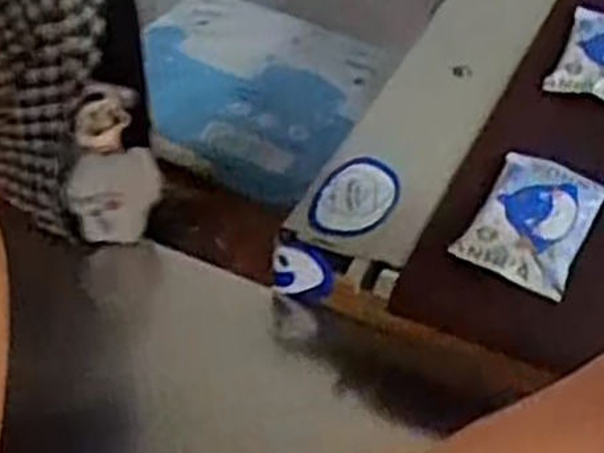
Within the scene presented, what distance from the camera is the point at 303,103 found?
1.303m

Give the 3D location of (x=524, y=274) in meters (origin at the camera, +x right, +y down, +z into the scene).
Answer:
(0.165, 0.035, 0.740)

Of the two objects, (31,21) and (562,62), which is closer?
(31,21)

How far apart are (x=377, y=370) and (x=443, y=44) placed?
36.5 cm

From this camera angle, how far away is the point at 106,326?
1.096 metres

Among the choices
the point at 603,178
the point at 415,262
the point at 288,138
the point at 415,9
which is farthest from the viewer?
the point at 415,9

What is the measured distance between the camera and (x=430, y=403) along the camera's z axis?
840 millimetres

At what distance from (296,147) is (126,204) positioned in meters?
0.442

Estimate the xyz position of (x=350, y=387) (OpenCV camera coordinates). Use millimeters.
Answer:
(42, 138, 845)

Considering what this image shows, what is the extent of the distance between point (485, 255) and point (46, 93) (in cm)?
38.0

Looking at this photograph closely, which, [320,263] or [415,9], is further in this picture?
[415,9]

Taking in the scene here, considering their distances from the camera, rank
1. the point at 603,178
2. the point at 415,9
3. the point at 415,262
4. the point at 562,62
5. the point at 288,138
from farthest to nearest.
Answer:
1. the point at 415,9
2. the point at 288,138
3. the point at 562,62
4. the point at 603,178
5. the point at 415,262

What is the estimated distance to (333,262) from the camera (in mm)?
805

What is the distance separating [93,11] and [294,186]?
50.0 centimetres

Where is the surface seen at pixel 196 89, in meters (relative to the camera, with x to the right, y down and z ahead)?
(-0.143, -0.186, 1.312)

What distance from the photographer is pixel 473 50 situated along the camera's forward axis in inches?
40.44

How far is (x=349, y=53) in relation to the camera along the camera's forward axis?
1.432 meters

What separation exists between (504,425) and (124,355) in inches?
31.74

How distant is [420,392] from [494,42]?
0.397 meters

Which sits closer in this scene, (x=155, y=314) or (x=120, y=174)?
(x=120, y=174)

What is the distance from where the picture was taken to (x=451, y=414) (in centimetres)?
84.0

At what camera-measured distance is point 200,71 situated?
1343 mm

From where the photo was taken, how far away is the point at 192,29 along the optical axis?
4.752 ft
